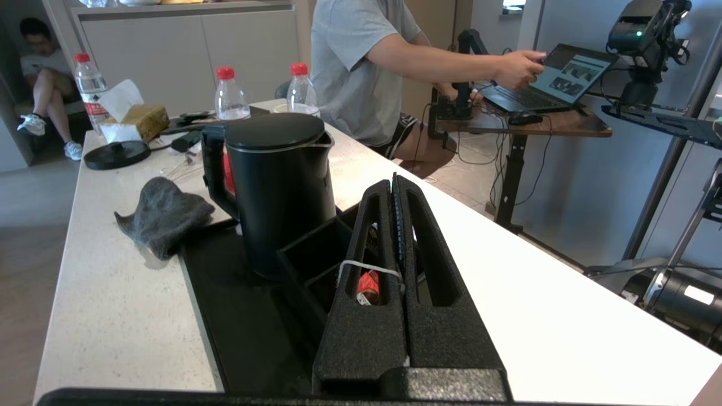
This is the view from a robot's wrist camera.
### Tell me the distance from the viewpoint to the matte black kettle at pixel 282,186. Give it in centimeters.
41.2 cm.

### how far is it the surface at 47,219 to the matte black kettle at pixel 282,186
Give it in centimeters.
274.4 cm.

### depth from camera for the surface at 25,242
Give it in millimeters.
2120 mm.

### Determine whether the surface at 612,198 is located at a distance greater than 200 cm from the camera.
No.

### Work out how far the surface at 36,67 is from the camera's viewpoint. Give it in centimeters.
313.6 cm.

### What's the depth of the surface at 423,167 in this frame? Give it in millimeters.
1540 mm.

